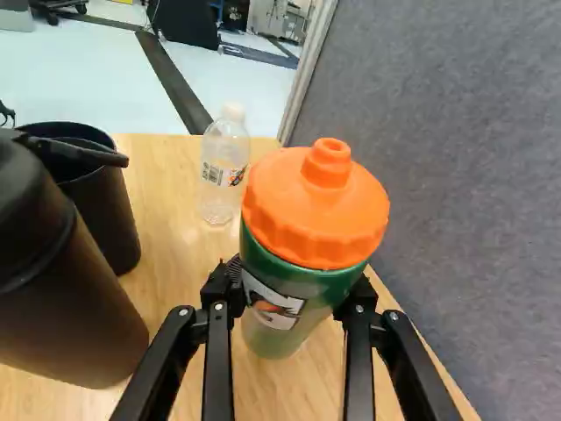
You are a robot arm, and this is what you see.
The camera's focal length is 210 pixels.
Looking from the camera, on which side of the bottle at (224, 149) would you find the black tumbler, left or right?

Left

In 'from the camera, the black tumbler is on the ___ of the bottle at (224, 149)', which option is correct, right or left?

Left

